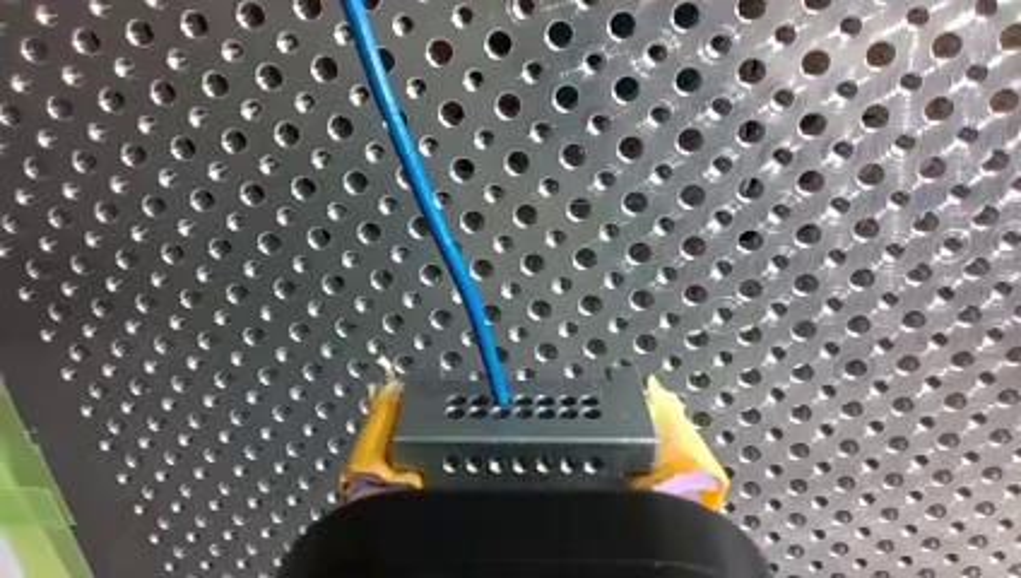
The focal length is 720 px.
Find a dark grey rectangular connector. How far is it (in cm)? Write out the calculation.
Position in the image: (569, 439)
Edges: (393, 437), (650, 428)
Size in pixels = sqrt((650 - 393)**2 + (437 - 428)**2) = 257 px
Physical size ~ 4.0 cm
Distance = focal length * physical size / size in pixels = 720 * 4.0 / 257 = 11.2 cm
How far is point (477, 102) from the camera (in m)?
0.249
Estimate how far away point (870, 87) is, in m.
0.237
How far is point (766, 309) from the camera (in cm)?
27.9
